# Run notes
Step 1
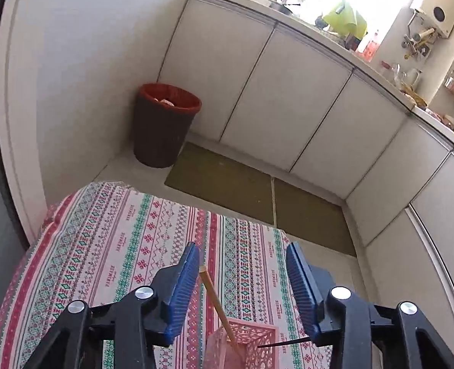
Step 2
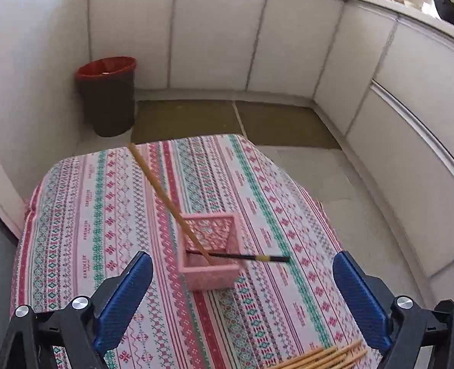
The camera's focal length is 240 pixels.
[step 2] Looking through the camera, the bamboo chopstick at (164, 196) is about 10.0 inches away.
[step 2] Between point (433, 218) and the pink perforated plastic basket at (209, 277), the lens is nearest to the pink perforated plastic basket at (209, 277).
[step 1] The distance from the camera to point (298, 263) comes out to 3.9 inches.
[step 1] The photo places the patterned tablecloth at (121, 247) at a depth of 15.0 inches.
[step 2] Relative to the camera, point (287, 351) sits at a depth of 10.4 inches.
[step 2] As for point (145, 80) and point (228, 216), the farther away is point (145, 80).
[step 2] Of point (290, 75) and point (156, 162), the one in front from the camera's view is point (156, 162).
